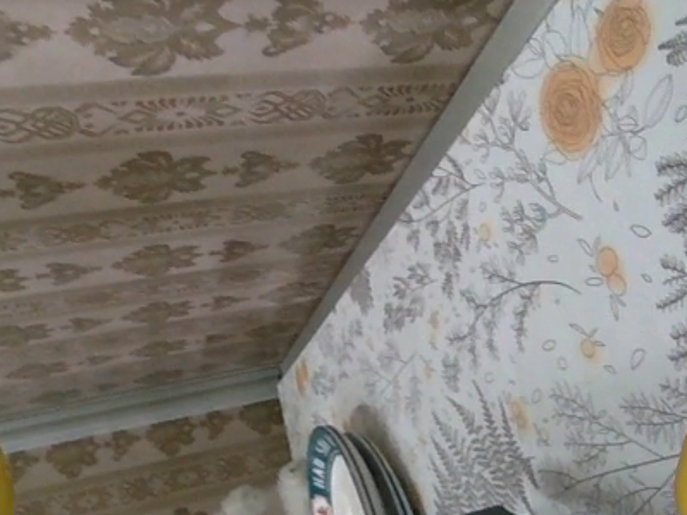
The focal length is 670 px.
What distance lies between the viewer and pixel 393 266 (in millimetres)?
491

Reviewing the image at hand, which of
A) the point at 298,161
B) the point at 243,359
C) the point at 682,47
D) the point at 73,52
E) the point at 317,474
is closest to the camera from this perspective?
the point at 682,47

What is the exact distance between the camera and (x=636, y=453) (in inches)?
10.92

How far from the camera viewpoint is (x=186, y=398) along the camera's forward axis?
99.4cm

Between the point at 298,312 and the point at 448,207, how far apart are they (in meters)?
0.427

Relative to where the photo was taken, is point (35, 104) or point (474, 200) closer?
point (35, 104)

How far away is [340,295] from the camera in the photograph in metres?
0.665

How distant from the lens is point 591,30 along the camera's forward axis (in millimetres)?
258

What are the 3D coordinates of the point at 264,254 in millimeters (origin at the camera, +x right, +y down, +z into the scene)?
(-69, -4, 590)

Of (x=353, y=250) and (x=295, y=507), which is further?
(x=295, y=507)

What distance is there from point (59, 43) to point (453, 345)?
276mm

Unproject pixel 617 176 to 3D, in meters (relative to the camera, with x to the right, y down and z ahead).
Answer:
(0.106, -0.032, 0.260)

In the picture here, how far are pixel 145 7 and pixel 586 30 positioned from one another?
0.183 m

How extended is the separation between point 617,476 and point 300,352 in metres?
0.575

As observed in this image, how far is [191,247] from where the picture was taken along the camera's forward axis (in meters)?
0.538

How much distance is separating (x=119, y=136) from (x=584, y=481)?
29.3 centimetres

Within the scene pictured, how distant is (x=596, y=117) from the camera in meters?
0.264

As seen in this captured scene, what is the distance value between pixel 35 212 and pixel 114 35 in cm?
17.8

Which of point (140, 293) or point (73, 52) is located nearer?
point (73, 52)

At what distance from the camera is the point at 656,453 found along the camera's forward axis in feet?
0.871

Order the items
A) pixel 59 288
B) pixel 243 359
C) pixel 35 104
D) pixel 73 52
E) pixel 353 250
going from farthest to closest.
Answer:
pixel 243 359 → pixel 353 250 → pixel 59 288 → pixel 35 104 → pixel 73 52

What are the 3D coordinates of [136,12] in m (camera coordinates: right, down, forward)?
(-0.089, -0.105, 0.281)

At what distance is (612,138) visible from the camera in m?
0.258
